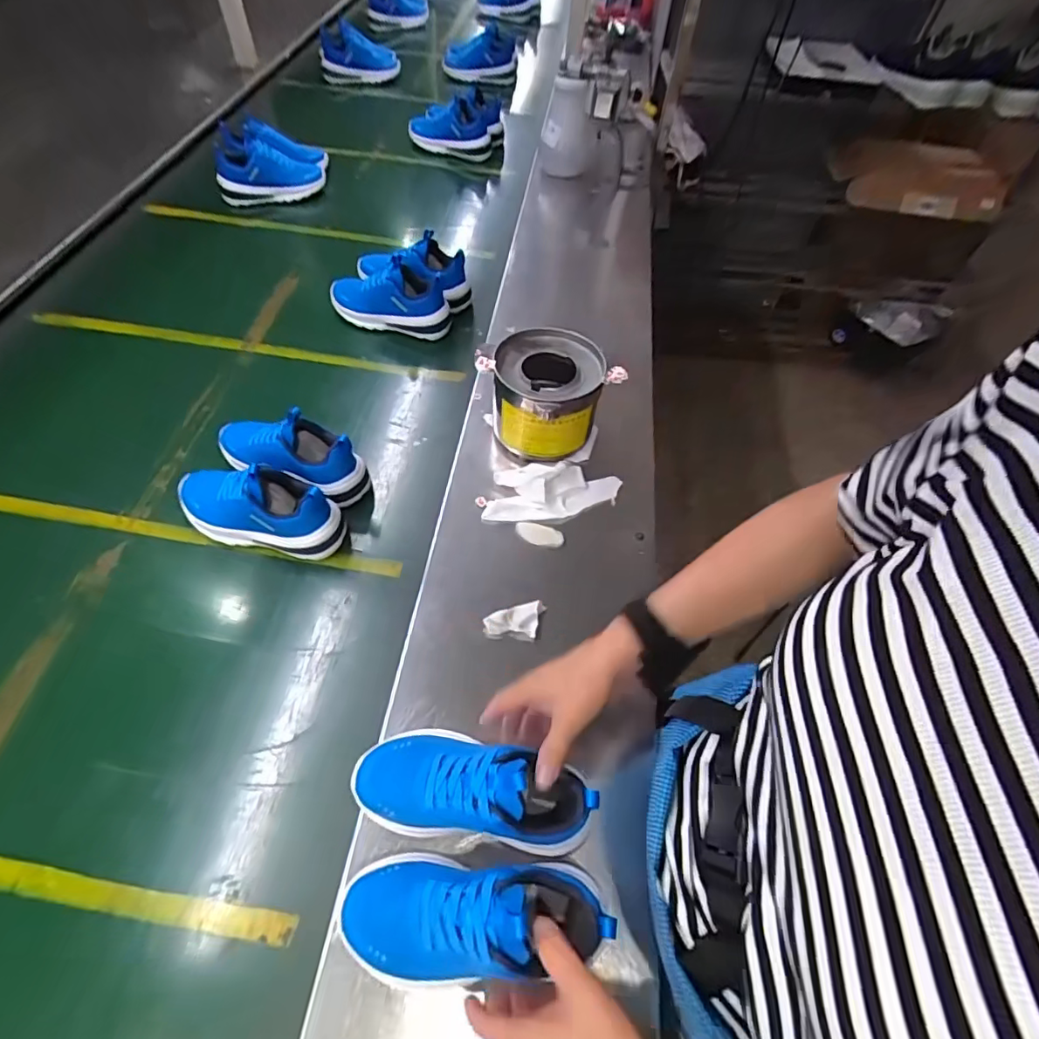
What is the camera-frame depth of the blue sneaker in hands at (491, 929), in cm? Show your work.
Edges: (337, 927), (616, 918)
Actual size across the view ≈ 21.1 cm
Size in the image = √((616 - 337)² + (927 - 918)²) = 279 px
Focal length ≈ 530 px
Distance = focal length × actual size / size in the image = 530 × 21.1 / 279 = 40.1 cm
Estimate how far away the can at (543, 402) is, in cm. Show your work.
Edges: (550, 327), (550, 462)
Actual size across the view ≈ 17.7 cm
Size in the image = 462 - 327 = 135 px
Distance = focal length × actual size / size in the image = 530 × 17.7 / 135 = 69.5 cm
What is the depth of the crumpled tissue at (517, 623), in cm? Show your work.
Edges: (482, 621), (540, 621)
Actual size across the view ≈ 6.3 cm
Size in the image = 540 - 482 = 58 px
Distance = focal length × actual size / size in the image = 530 × 6.3 / 58 = 57.6 cm
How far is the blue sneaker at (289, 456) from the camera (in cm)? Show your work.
Edges: (219, 429), (371, 485)
Actual size across the view ≈ 20.2 cm
Size in the image = √((371 - 219)² + (485 - 429)²) = 162 px
Distance = focal length × actual size / size in the image = 530 × 20.2 / 162 = 66.1 cm
